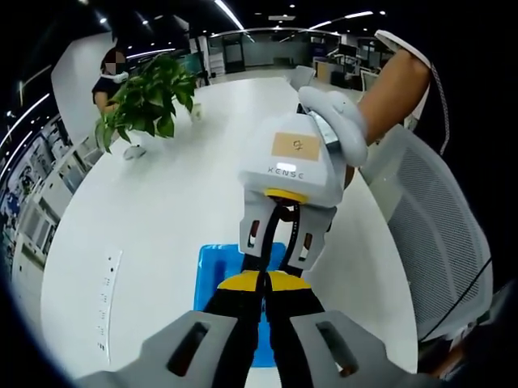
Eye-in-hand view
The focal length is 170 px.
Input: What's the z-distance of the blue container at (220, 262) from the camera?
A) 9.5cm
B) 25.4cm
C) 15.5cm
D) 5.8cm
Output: B
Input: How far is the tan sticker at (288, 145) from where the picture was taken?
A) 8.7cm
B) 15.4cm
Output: A
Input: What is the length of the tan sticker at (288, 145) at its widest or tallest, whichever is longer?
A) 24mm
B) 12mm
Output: A
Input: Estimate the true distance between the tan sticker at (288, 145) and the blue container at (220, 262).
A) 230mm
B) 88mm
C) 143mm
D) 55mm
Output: A
